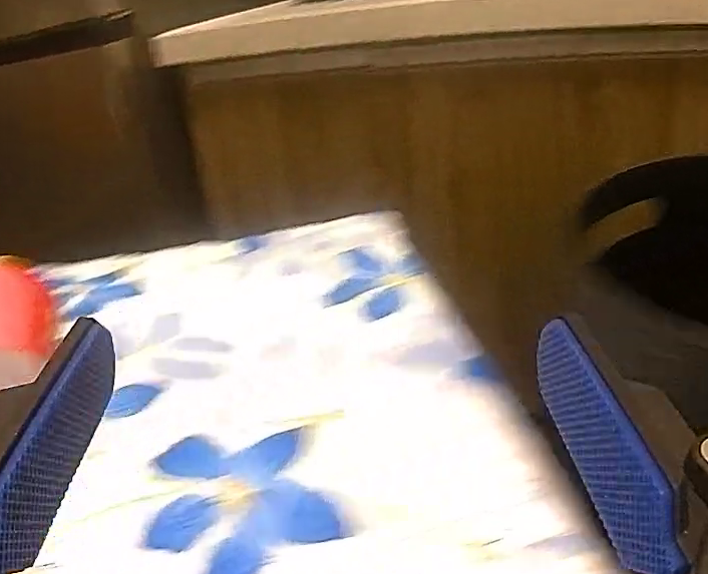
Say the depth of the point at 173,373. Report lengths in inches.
About 14.2 in.
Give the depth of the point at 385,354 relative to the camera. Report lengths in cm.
Approximately 37.0 cm.
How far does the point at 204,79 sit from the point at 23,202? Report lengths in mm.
Roughly 414 mm.
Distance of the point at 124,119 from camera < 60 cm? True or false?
false
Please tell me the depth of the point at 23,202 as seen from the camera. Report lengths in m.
Approximately 0.996 m.
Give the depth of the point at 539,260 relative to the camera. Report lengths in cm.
That's 89.2 cm.
